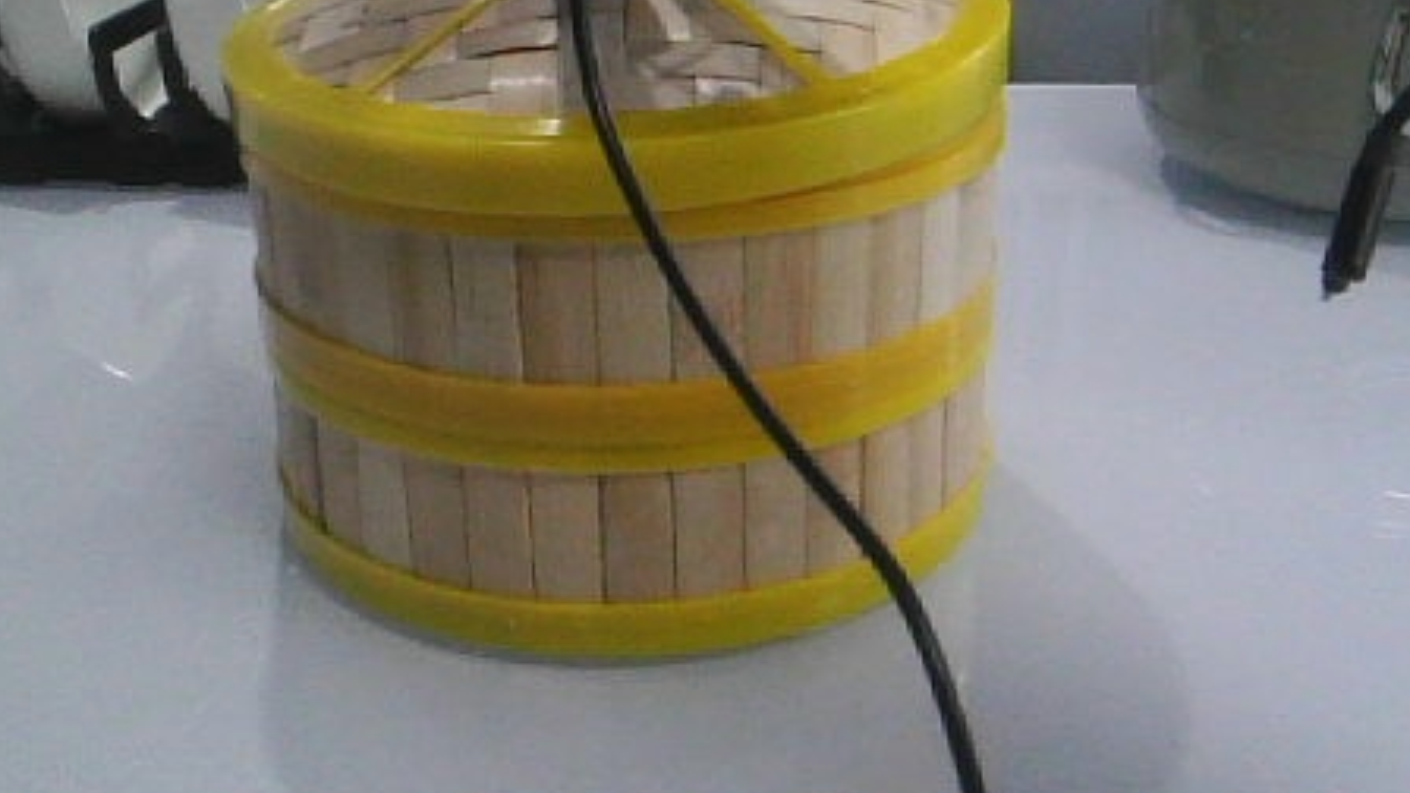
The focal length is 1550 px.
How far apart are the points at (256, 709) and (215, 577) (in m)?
0.071
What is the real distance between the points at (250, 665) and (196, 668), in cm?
1.4
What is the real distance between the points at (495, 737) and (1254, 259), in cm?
44.2
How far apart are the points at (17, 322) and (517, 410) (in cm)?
34.5
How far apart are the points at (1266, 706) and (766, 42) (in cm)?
20.7
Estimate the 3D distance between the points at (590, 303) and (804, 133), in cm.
6.4
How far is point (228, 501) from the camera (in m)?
0.487
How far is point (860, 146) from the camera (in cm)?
36.3
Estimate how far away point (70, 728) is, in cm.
38.2
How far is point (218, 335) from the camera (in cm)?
60.7
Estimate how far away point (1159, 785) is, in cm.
36.0
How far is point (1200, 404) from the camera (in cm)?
54.6
